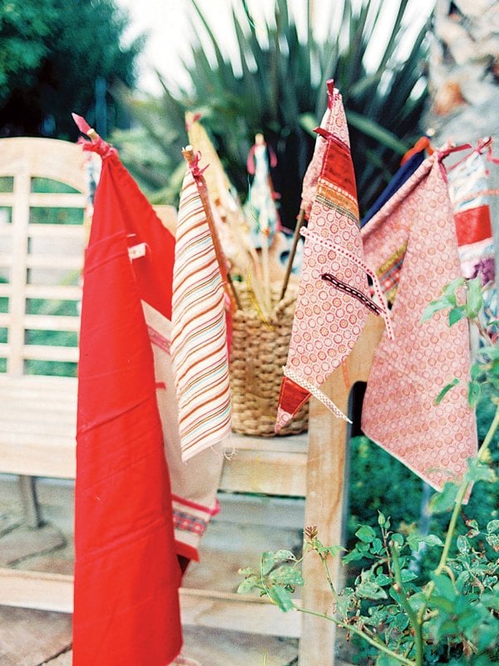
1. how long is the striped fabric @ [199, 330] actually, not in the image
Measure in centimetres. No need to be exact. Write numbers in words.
Thirty-two centimetres.
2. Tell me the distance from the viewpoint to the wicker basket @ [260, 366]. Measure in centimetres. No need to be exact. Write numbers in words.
One hundred twenty-nine centimetres.
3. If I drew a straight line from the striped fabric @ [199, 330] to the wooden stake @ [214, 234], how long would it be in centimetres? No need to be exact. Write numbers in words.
Fourteen centimetres.
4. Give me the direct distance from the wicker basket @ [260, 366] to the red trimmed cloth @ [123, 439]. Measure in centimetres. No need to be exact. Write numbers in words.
Twenty-three centimetres.
